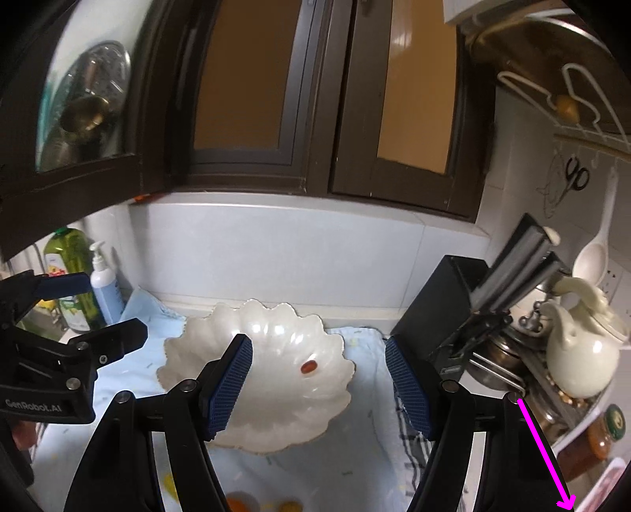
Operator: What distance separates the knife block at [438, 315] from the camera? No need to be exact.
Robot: Approximately 0.32 metres.
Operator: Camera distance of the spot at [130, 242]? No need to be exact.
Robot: Approximately 0.36 metres.
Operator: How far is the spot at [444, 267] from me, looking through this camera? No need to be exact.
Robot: Approximately 0.32 metres.
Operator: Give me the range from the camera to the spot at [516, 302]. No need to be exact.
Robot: Approximately 0.24 metres.
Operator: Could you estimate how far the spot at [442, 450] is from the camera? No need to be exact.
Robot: Approximately 0.05 metres.
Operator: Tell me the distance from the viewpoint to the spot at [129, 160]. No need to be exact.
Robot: Approximately 0.26 metres.
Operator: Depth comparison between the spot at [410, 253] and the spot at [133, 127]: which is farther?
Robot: The spot at [410, 253].
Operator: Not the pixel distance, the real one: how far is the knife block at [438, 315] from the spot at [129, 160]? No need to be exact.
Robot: Approximately 0.52 metres.
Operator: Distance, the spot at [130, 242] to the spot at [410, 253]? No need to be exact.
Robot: Approximately 0.54 metres.
